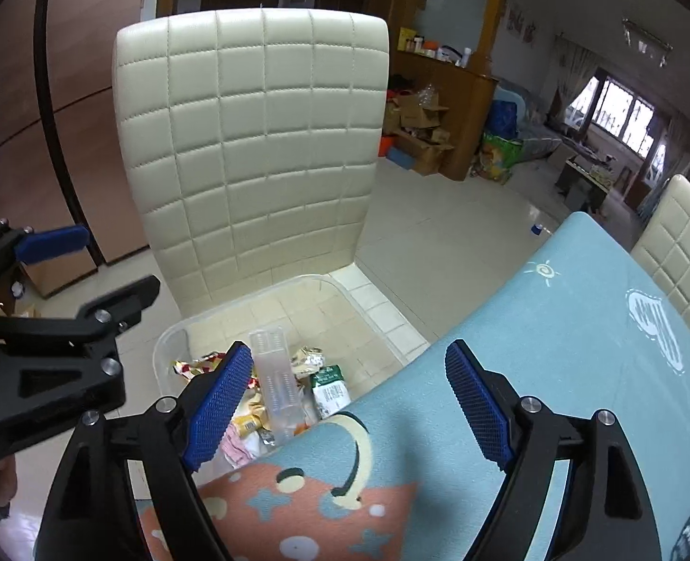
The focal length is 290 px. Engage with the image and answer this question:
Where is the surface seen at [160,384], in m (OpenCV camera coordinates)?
(-0.202, 0.115, 0.260)

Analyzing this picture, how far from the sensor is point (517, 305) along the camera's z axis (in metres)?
0.215

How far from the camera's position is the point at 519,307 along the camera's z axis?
0.700 ft

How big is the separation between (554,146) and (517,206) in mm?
2425

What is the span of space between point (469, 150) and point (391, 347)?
6.822 feet

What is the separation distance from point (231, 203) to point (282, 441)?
1.117 feet

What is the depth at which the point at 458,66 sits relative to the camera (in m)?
1.547

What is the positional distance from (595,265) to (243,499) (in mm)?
434

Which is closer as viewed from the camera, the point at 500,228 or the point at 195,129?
the point at 195,129

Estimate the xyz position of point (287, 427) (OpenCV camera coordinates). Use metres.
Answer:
(-0.078, 0.198, 0.355)

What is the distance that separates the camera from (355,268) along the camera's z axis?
0.658m

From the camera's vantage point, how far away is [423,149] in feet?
6.239

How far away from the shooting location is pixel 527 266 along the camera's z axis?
0.265 metres

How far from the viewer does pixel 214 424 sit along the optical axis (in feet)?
0.251

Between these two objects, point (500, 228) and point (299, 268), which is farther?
point (500, 228)

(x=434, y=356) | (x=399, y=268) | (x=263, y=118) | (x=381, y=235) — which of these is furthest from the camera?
(x=381, y=235)

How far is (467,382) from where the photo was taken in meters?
0.091

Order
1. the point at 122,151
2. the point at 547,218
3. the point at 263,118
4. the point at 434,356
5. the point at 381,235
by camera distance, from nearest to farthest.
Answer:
the point at 434,356 < the point at 122,151 < the point at 263,118 < the point at 381,235 < the point at 547,218

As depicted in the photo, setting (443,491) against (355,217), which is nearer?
(443,491)

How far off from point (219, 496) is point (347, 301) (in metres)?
0.293

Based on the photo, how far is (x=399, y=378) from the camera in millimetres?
171

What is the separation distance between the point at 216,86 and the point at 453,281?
126.0 centimetres

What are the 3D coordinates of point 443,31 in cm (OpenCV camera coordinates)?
(80.4, -203.2, 164.0)
